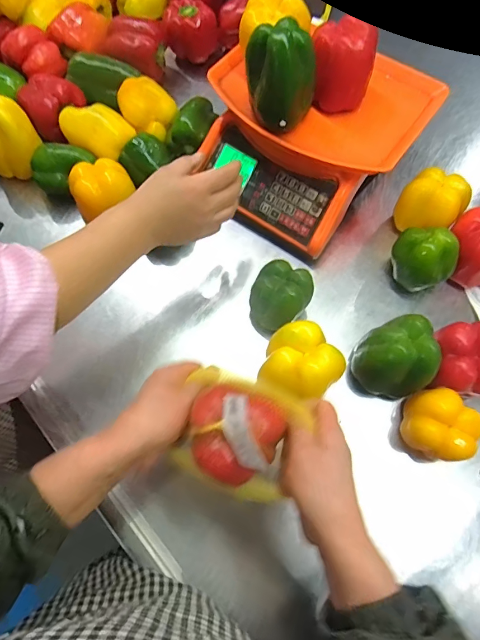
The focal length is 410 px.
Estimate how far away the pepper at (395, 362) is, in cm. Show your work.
Edge pixels: (349, 374), (434, 331)
Physical span ≈ 11.4 cm
Span in pixels = √((434 − 349)² + (374 − 331)²) = 95 px
Distance = focal length × physical span ÷ span in pixels = 410 × 11.4 ÷ 95 = 49.2 cm
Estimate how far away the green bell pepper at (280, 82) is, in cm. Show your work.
Edge pixels: (275, 23), (289, 132)
Physical span ≈ 13.2 cm
Span in pixels = √((289 − 275)² + (132 − 23)²) = 110 px
Distance = focal length × physical span ÷ span in pixels = 410 × 13.2 ÷ 110 = 49.2 cm
